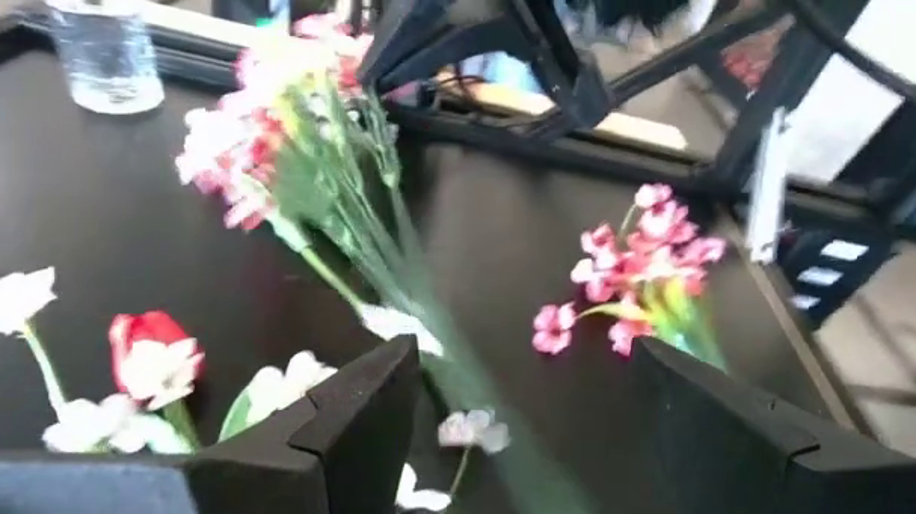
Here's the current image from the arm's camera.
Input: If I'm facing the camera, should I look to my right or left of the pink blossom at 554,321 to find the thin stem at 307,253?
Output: right
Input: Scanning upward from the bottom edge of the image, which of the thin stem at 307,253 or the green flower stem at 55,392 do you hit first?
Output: the green flower stem
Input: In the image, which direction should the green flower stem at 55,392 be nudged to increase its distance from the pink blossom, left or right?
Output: left
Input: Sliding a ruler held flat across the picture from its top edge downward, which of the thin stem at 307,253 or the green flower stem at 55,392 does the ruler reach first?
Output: the thin stem
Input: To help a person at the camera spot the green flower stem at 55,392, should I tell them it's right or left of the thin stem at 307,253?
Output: left
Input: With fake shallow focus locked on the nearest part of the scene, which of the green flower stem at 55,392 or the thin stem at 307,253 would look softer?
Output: the thin stem
